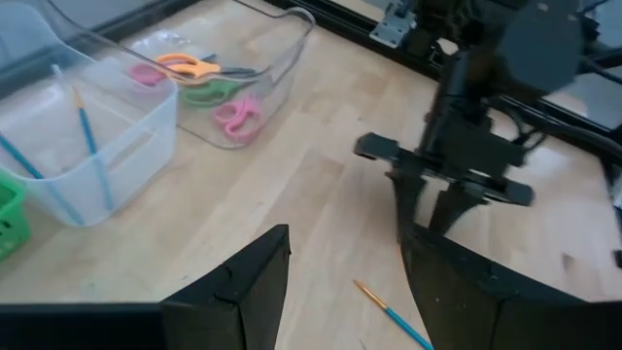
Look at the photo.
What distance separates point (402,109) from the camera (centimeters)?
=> 48 cm.
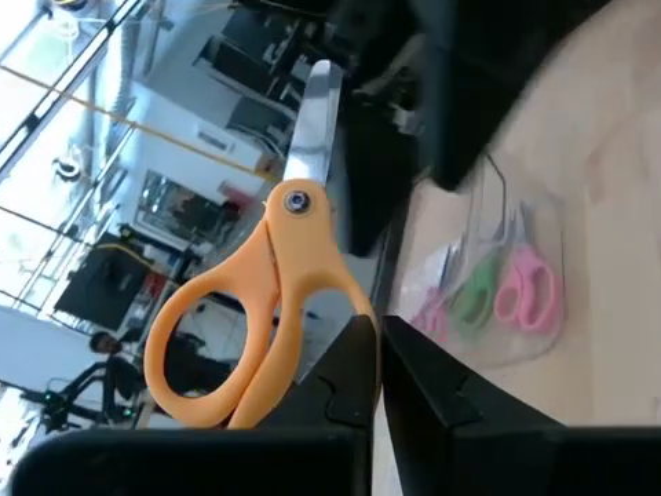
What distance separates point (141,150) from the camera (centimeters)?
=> 460 cm.
